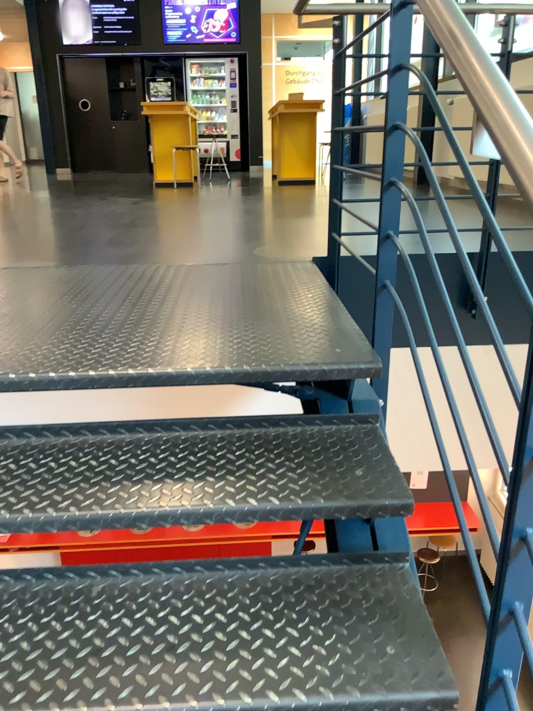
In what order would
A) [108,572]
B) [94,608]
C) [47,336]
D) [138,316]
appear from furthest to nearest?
[138,316] > [47,336] > [108,572] > [94,608]

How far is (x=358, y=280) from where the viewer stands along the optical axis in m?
2.72

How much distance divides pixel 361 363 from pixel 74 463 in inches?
27.8

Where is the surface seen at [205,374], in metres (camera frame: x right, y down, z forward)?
(-0.14, 0.06, 1.36)

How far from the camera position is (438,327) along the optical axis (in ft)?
7.69

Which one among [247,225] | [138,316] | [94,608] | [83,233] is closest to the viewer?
[94,608]

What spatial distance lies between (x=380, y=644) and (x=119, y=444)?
0.72 meters

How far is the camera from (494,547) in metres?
0.96

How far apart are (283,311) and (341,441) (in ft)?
1.97

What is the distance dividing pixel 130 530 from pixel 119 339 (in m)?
0.59

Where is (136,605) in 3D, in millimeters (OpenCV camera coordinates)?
(-249, 497, 1142)

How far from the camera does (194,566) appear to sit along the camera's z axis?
3.99 feet

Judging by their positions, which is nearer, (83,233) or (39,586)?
(39,586)

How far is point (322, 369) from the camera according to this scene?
1.42m

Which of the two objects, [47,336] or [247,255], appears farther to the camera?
[247,255]

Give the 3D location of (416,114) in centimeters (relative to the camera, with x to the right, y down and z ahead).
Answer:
(35, -53, 136)

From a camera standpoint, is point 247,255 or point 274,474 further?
point 247,255

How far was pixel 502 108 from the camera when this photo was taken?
2.02ft

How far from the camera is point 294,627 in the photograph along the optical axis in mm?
1087

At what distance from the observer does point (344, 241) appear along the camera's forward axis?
3051 mm

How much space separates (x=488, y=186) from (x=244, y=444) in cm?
134

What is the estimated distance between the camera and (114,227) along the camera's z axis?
360 cm

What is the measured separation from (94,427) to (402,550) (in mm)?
778
